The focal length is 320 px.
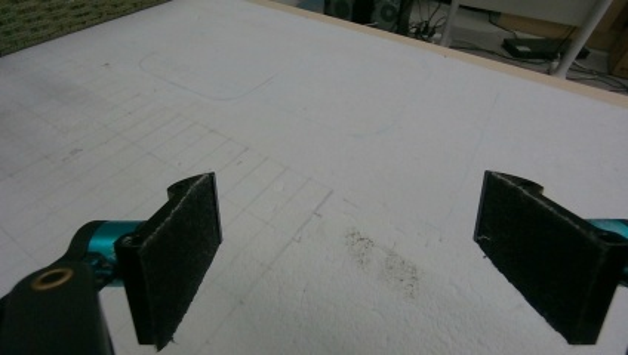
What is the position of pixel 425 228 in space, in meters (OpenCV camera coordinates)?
(0.072, 0.033, 0.206)

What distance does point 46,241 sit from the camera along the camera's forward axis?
7.47 inches

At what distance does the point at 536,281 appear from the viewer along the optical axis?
0.08 metres

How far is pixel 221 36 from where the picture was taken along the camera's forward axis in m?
0.40

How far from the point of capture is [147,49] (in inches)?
14.58

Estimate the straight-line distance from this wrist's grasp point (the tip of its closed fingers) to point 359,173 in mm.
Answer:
128

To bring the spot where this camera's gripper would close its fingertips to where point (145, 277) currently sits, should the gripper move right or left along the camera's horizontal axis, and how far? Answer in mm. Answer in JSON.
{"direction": "left", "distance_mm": 42}

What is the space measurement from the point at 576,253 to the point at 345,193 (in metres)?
0.16

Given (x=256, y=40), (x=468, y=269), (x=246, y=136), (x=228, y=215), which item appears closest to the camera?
(x=468, y=269)

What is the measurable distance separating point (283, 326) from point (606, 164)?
10.93 inches

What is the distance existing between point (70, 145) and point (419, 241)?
0.27 meters

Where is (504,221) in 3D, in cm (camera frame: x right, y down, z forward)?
(5.2, 1.2, 8.8)

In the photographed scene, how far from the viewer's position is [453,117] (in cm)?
29.2

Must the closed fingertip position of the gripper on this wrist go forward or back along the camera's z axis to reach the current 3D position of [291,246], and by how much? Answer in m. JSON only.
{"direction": "forward", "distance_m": 0.081}

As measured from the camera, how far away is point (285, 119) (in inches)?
11.12

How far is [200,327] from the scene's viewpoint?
0.522 feet

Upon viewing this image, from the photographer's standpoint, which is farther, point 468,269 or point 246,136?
point 246,136

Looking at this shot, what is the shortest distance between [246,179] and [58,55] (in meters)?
0.30

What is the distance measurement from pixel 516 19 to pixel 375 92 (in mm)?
2310

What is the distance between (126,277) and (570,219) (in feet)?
0.30

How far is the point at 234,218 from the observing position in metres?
0.21

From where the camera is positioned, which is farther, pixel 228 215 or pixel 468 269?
pixel 228 215

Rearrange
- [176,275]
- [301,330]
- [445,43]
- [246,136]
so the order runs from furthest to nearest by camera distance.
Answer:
[445,43] > [246,136] > [301,330] > [176,275]

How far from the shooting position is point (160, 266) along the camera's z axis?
0.07 meters

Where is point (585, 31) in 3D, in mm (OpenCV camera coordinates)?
(1197, -640, 1408)

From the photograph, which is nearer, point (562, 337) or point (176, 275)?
point (176, 275)

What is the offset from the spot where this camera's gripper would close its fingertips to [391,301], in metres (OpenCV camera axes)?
(0.033, 0.060, 0.059)
